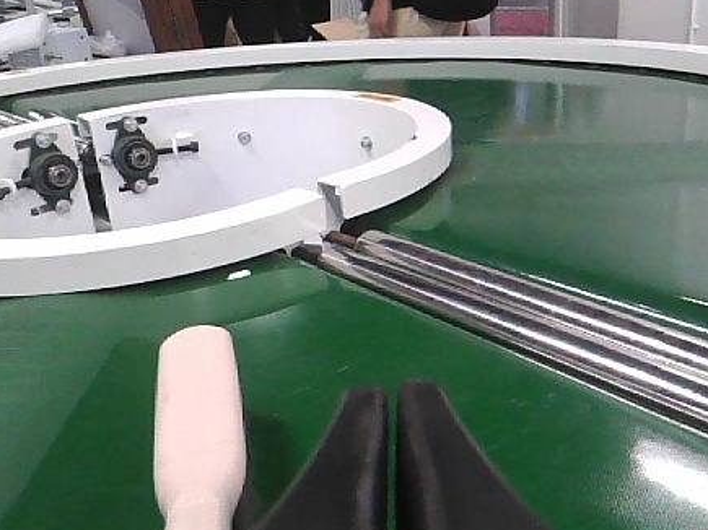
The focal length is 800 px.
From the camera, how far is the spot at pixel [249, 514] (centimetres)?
38.3
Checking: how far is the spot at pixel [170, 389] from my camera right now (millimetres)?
385
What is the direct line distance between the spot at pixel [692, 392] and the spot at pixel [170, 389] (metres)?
0.275
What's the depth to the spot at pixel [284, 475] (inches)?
16.0
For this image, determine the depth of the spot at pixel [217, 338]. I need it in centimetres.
42.4
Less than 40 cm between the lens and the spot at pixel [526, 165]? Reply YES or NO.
NO
